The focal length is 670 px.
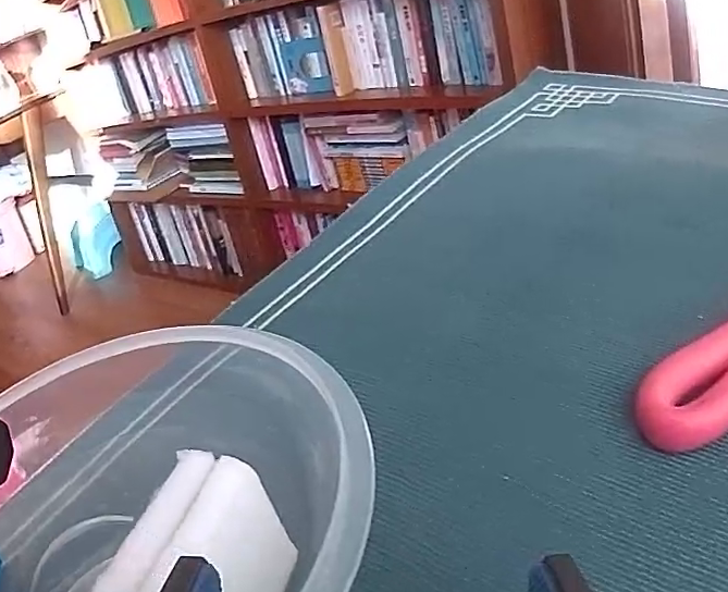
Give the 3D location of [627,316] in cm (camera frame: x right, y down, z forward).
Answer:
(11.4, 0.6, 27.4)

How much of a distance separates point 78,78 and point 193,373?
2139mm

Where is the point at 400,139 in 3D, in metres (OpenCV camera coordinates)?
(0.078, -0.338, 1.412)

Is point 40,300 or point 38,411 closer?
point 38,411

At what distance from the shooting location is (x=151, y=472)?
0.851 feet

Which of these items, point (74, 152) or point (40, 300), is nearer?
point (74, 152)

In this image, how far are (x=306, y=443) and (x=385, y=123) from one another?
1269 millimetres

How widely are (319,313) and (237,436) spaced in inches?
3.75

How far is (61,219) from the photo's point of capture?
2443mm

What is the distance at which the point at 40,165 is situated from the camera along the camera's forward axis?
80.36 inches

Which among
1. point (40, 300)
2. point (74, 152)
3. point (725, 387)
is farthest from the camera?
point (40, 300)

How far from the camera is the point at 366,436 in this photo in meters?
0.202

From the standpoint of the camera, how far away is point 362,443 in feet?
0.655

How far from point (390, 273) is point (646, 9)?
1111 millimetres

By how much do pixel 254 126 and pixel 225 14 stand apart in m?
0.302

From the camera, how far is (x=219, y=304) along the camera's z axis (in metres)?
1.985

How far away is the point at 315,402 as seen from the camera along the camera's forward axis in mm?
227

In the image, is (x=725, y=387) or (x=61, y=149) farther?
(x=61, y=149)

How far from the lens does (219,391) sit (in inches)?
10.82

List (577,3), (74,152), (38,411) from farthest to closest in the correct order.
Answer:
(74,152) > (577,3) > (38,411)

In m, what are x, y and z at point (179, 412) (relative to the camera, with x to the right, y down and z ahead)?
(-0.083, 0.051, 0.289)

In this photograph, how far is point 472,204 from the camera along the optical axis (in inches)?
15.82

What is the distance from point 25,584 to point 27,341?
2.151 meters
